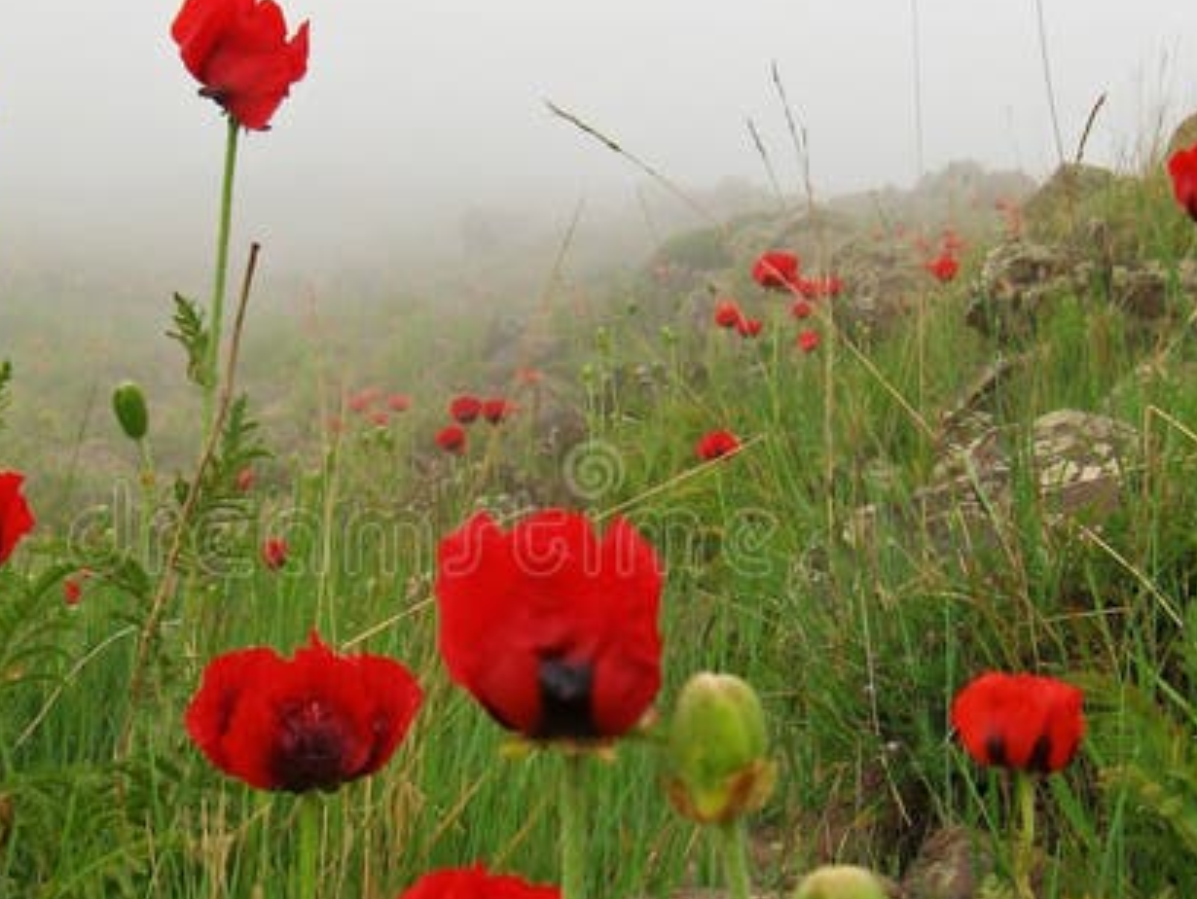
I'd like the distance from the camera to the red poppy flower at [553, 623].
779 mm
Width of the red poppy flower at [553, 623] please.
87 mm
